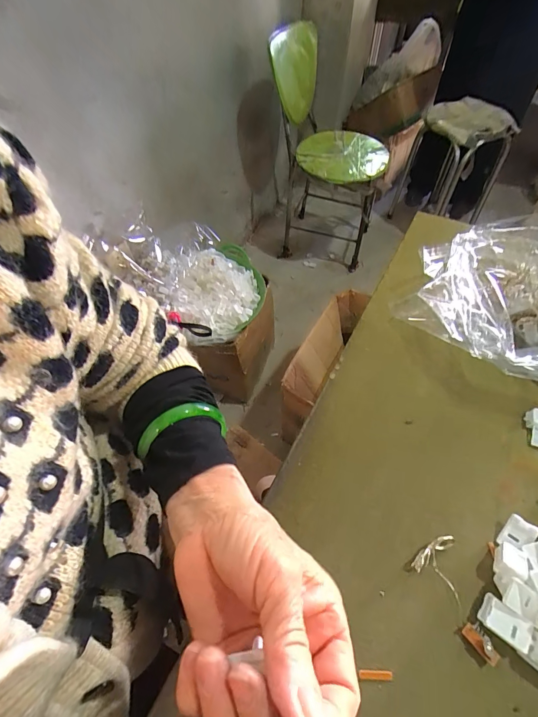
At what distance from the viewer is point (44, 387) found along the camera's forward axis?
0.635 feet

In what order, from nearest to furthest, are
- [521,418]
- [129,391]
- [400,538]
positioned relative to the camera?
1. [400,538]
2. [129,391]
3. [521,418]

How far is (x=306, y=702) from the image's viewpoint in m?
0.131

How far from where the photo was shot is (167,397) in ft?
0.934

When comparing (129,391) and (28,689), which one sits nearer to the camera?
(28,689)

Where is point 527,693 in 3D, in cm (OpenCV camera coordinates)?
(16.8, 21.9, 22.1)

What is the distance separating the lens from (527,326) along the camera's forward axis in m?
0.367

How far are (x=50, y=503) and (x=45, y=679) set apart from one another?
3.52 inches

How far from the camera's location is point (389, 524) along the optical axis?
280 mm

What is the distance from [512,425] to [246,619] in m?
0.299

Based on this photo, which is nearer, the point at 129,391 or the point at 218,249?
the point at 129,391

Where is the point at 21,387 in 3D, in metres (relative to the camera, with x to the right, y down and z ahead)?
(-0.134, 0.016, 0.184)

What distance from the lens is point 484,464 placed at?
1.014ft

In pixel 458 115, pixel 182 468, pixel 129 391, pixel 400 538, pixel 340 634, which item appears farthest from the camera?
pixel 458 115

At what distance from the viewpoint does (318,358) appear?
3.086 feet

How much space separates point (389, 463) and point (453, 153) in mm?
1510

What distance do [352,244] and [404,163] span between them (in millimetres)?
542

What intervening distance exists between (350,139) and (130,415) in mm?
1333

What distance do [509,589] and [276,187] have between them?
5.466 feet

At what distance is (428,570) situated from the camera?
0.257 metres

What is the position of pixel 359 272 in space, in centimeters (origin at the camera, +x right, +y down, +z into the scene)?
(39.4, -37.4, 147.5)

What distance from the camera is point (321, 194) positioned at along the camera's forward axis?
1619 millimetres

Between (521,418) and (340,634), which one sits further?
(521,418)
